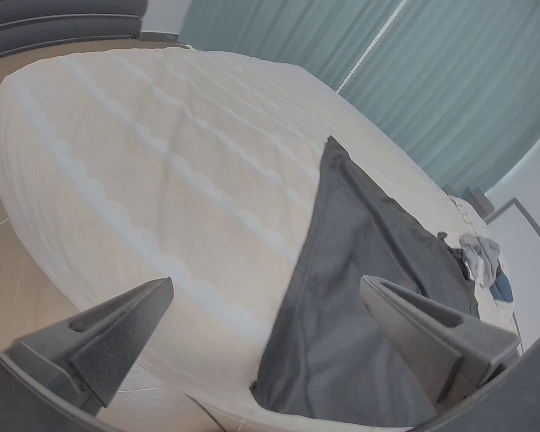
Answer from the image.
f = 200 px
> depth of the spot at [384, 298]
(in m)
~0.072 metres
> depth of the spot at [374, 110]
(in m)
~1.350 metres
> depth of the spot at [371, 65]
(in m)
~1.153 metres
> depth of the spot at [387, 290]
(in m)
~0.075 metres
